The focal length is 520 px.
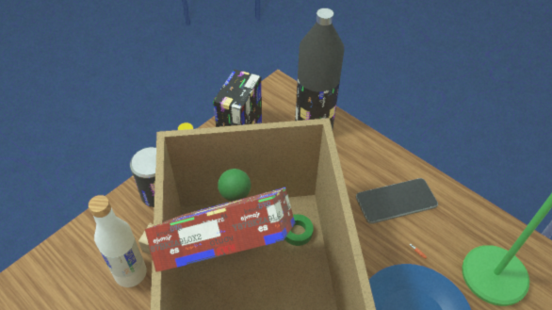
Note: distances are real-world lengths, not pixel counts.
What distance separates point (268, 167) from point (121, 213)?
12.53 inches

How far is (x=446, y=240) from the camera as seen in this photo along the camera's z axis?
1016 millimetres

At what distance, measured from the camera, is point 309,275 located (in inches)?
37.90

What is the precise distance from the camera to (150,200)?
3.385 ft

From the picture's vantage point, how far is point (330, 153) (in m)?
0.867

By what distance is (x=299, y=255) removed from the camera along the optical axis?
98.8 centimetres

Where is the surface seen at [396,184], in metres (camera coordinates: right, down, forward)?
(0.250, 0.061, 1.090)

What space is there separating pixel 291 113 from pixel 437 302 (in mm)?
529

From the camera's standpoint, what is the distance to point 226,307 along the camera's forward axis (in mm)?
922

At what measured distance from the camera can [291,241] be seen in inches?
39.14

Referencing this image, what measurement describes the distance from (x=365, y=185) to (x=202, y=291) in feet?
1.320

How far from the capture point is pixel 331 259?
942 millimetres

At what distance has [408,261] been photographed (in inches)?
38.85

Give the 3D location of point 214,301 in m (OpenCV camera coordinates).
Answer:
(-0.111, 0.263, 0.928)

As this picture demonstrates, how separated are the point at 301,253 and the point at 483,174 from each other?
4.768 feet

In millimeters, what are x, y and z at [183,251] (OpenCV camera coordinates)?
(-129, 134, 722)
